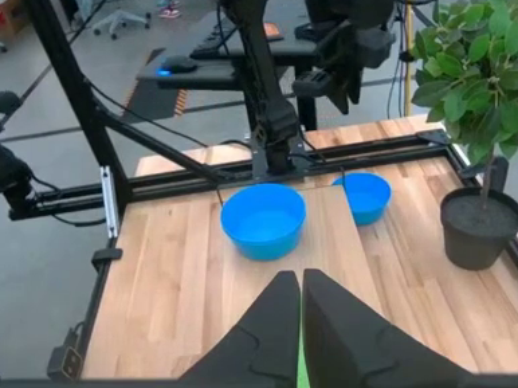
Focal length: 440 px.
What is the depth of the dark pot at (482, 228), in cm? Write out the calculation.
True span: about 11.1 cm
Edges: (481, 200), (481, 269)
Apparent span = 269 - 200 = 69 px
Depth = focal length * true span / apparent span = 440 * 11.1 / 69 = 70.8 cm
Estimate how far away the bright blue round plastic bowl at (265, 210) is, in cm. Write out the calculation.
True span: about 11.4 cm
Edges: (222, 222), (302, 222)
Apparent span = 302 - 222 = 80 px
Depth = focal length * true span / apparent span = 440 * 11.4 / 80 = 62.7 cm
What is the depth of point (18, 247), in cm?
223.4
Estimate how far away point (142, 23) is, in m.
4.31
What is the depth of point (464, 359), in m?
0.61
